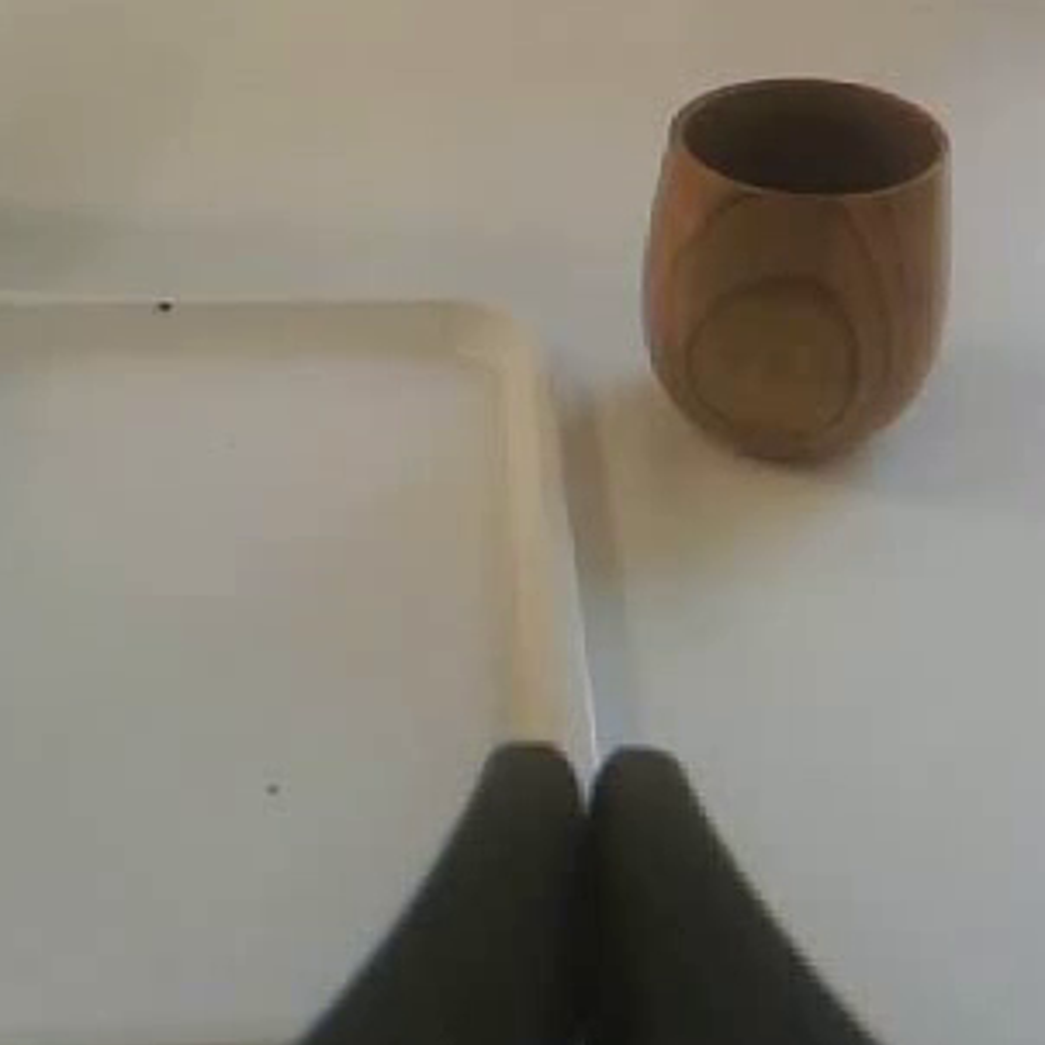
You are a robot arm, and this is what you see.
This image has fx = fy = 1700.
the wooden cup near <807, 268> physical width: 8 centimeters
